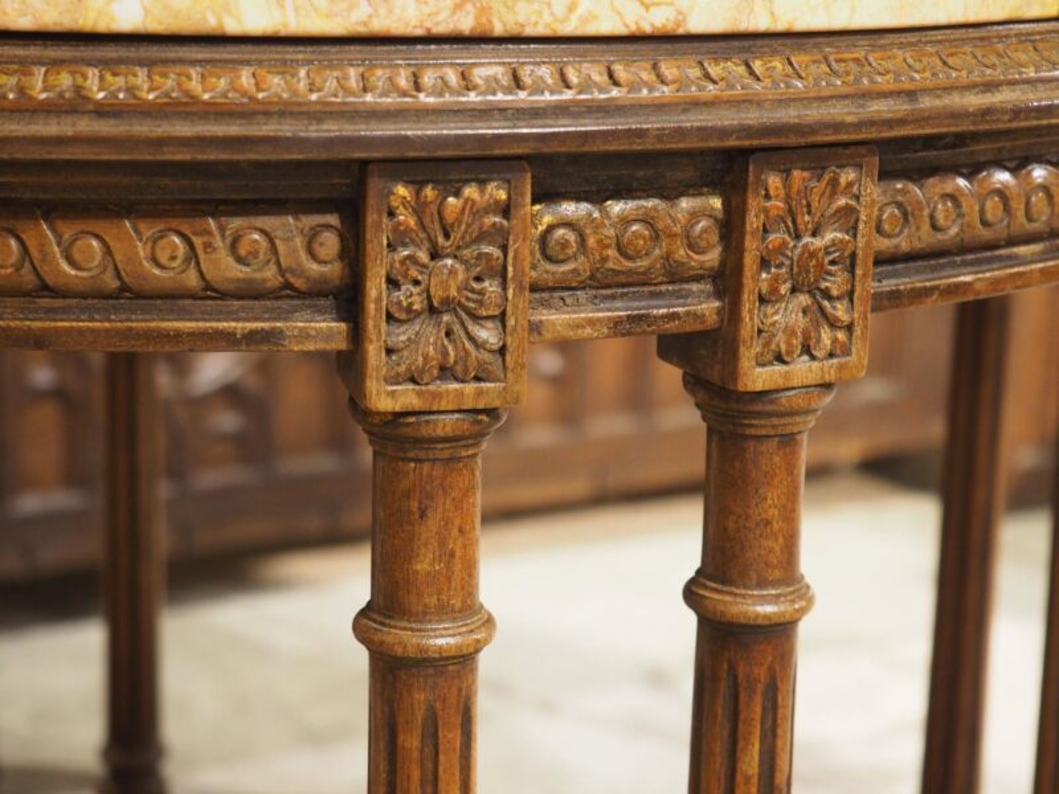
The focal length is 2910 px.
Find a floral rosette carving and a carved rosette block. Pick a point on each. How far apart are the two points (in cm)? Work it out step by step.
Floral rosette carving: at (446, 282), depth: about 100.0 cm
Carved rosette block: at (444, 287), depth: about 100.0 cm
Difference in the image plane: about 0.2 cm
Depth difference = 100.0 - 100.0 = 0.0 cm
Distance = sqrt(difference in the image plane^2 + depth difference^2) = sqrt(0.2^2 + 0.0^2) = 0.2 cm
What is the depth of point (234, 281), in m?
0.995
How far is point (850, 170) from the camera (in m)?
1.044
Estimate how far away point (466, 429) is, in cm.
102.8
